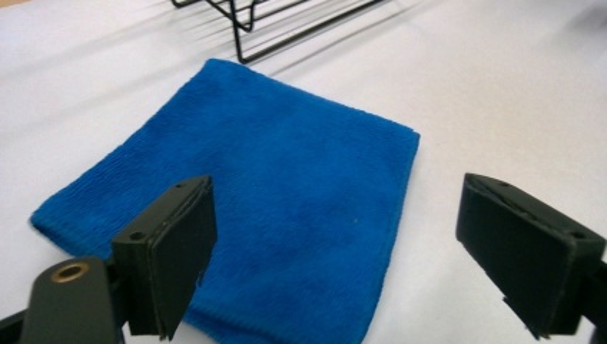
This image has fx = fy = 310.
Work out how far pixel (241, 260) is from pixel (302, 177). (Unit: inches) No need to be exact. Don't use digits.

Two inches.

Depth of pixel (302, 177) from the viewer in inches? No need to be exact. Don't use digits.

Seven inches.

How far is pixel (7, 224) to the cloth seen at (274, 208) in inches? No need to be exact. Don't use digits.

Six inches.

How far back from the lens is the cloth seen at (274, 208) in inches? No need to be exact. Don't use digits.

Seven inches.

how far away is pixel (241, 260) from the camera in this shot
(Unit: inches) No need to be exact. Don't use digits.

Six inches.

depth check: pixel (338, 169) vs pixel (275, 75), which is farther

Pixel (275, 75).

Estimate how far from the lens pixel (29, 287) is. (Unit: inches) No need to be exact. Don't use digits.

Six inches.

